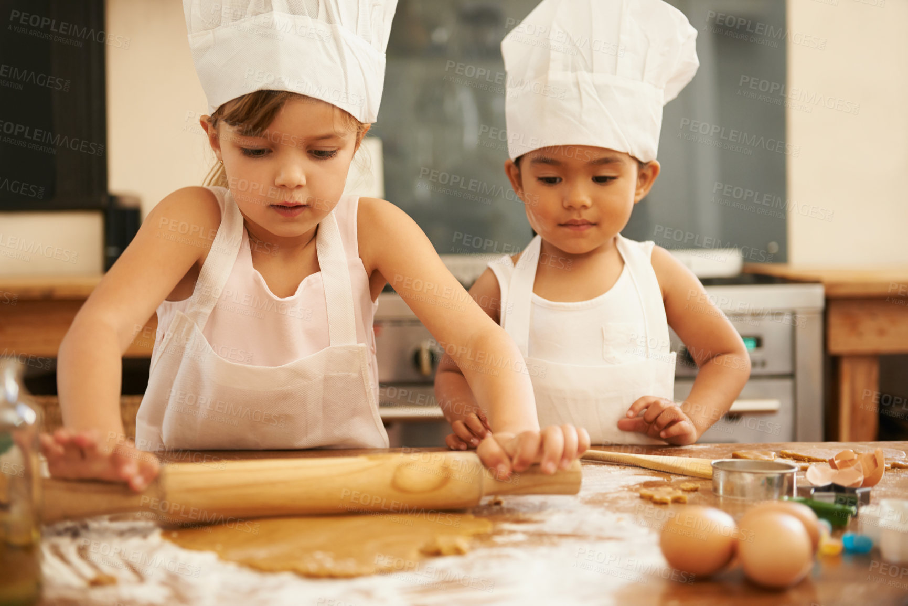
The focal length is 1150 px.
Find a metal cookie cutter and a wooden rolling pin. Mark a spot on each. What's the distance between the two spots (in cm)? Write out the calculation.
Metal cookie cutter: at (754, 479), depth ≈ 93.9 cm
Wooden rolling pin: at (304, 488), depth ≈ 90.9 cm
Difference across the image ≈ 36.2 cm
Depth difference = 93.9 − 90.9 = 3.0 cm
Total distance = √(difference across the image² + depth difference²) = √(36.2² + 3.0²) = 36.3 cm
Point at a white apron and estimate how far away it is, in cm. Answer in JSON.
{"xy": [260, 392], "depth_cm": 116.7}
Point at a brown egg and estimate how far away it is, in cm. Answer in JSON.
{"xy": [773, 549], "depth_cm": 76.3}
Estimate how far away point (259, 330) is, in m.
1.21
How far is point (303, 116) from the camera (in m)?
1.08
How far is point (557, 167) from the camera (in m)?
1.30
